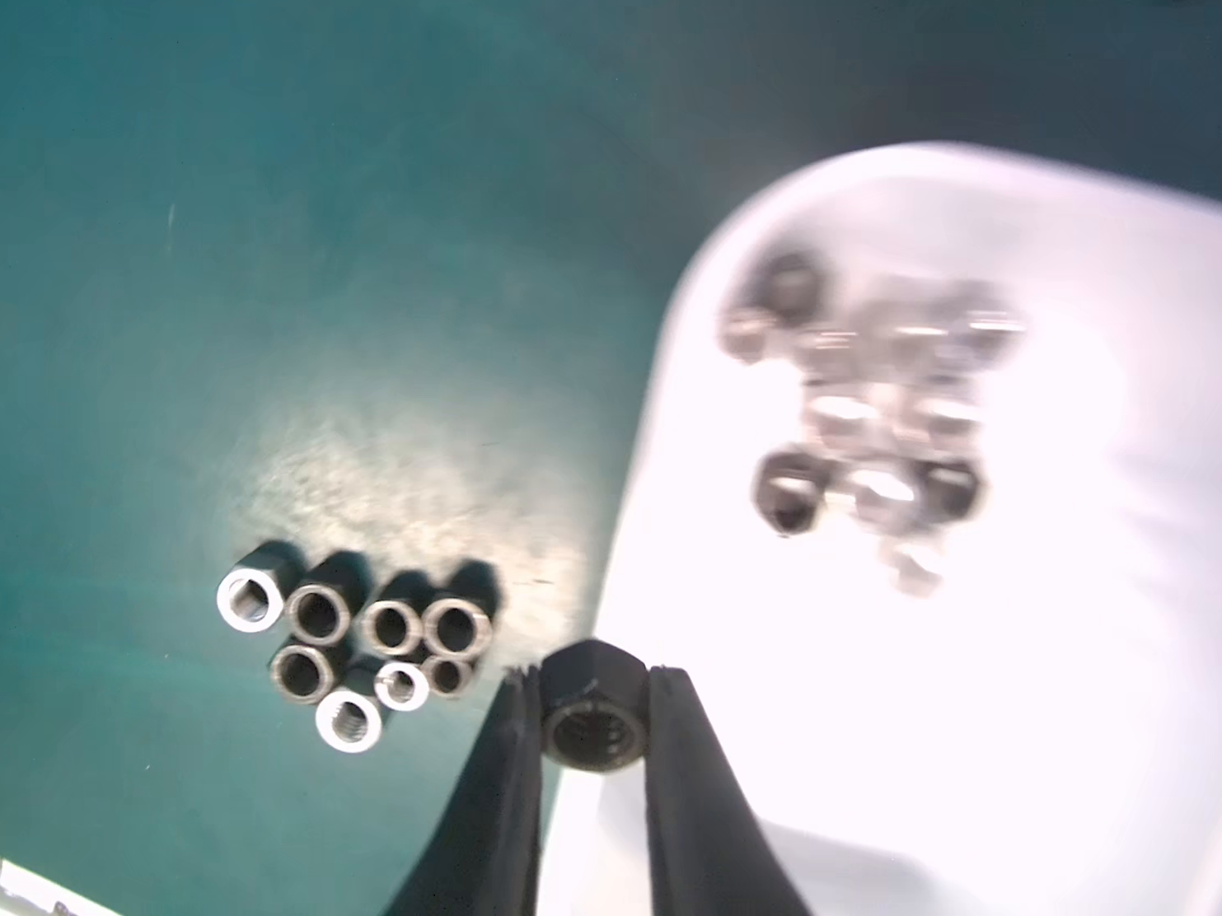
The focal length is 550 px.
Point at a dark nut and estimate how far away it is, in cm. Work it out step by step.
Location: (591, 677)
Edges: (542, 705), (647, 705)
Span in the image = 647 - 542 = 105 px
True span ~ 1.6 cm
Depth = focal length * true span / span in the image = 550 * 1.6 / 105 = 8.4 cm
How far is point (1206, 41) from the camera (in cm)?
17.0
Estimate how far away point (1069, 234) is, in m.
0.151
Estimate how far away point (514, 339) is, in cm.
19.5
